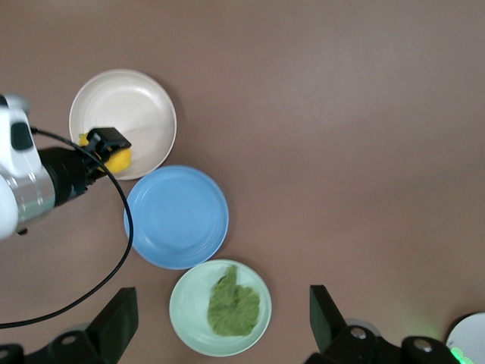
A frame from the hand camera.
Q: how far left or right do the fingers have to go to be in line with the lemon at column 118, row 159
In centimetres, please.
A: Approximately 18.8 cm left.
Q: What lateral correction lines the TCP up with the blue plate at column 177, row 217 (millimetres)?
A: Estimate: 117 mm left.
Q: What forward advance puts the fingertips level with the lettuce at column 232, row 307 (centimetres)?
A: About 37.9 cm.
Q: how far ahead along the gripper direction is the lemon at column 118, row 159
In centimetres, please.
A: 31.7 cm.
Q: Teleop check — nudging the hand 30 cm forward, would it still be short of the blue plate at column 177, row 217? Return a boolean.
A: true
